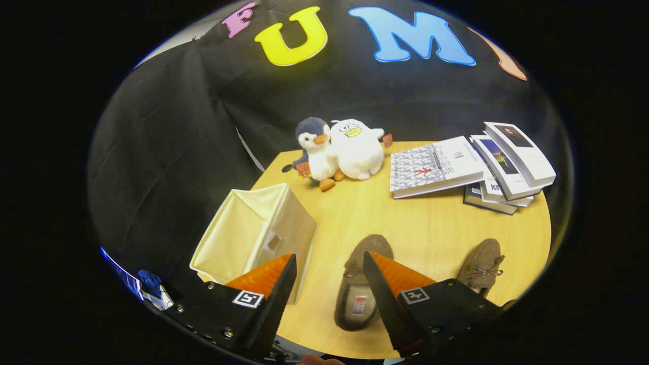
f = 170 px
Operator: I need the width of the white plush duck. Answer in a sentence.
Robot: Measured across, the white plush duck comes to 15.9 centimetres.
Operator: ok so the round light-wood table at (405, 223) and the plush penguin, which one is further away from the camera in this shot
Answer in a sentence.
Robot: Checking the round light-wood table against the plush penguin, the farther from the camera turns out to be the plush penguin.
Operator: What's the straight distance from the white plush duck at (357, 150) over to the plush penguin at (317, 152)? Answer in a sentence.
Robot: The 3D distance between the white plush duck and the plush penguin comes to 11.4 centimetres.
